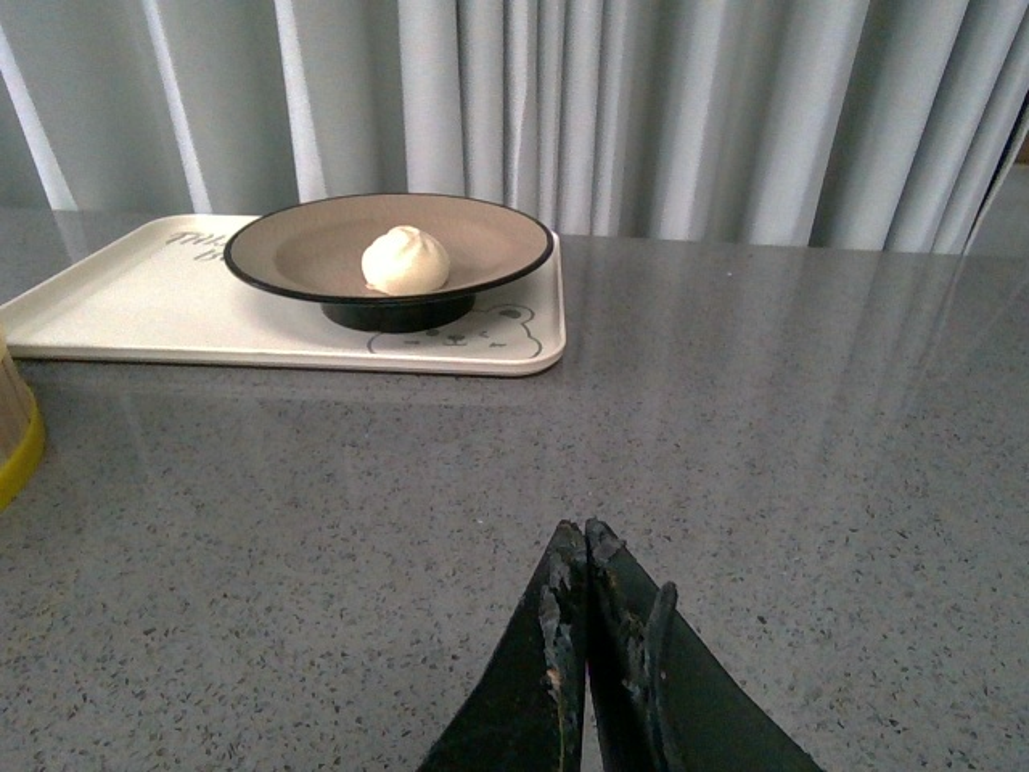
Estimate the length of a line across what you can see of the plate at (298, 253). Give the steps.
Real span ≈ 20.4 cm
Edges: (225, 262), (542, 262)
Span in the image = 542 − 225 = 317 px
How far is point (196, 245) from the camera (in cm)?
58.4
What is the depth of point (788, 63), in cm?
56.5
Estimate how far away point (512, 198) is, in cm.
63.0
